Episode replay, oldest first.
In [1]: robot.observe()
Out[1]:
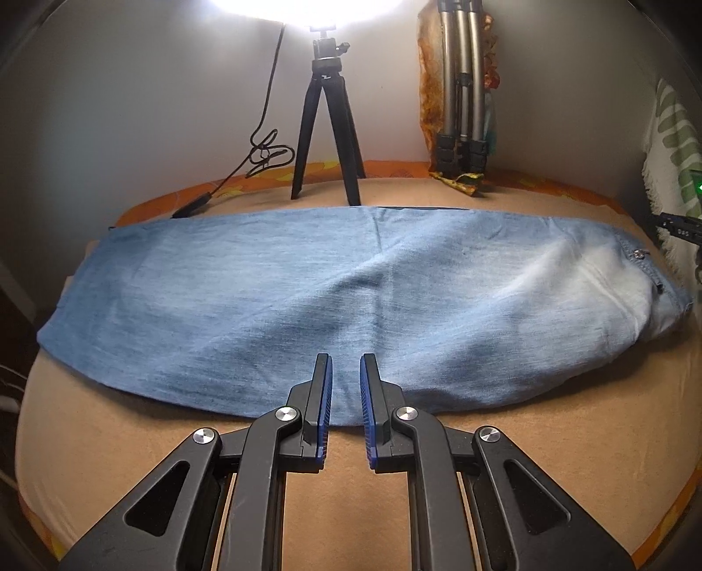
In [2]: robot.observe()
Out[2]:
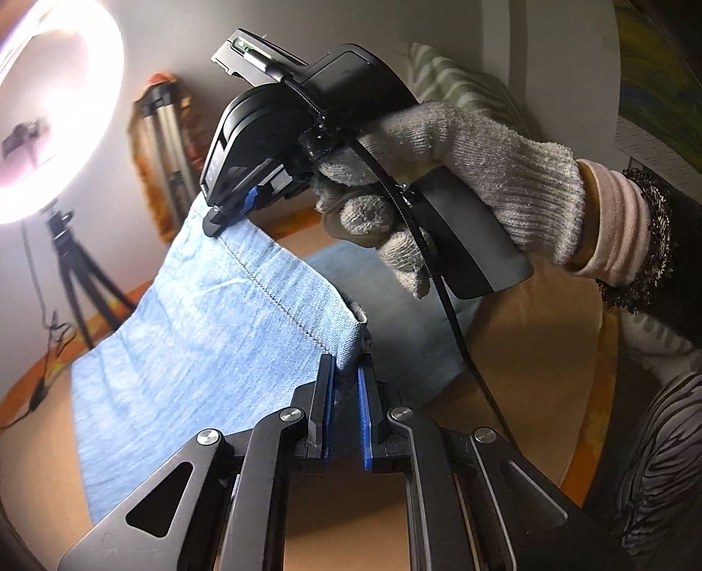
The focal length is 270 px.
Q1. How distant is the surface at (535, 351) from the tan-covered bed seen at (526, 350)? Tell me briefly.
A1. My estimate is 0.4 inches.

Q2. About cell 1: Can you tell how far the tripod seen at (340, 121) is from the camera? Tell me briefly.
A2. About 9.9 inches from the camera.

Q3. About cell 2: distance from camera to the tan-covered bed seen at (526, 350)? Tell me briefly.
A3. Estimated at 8.0 inches.

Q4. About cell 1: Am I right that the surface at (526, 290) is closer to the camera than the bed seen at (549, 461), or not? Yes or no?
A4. No

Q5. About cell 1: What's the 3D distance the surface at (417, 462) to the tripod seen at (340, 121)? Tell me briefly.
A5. ~11.9 inches

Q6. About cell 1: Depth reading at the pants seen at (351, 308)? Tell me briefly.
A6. Depth: 7.8 inches.

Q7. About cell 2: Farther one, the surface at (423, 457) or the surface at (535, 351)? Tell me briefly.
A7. It would be the surface at (535, 351).

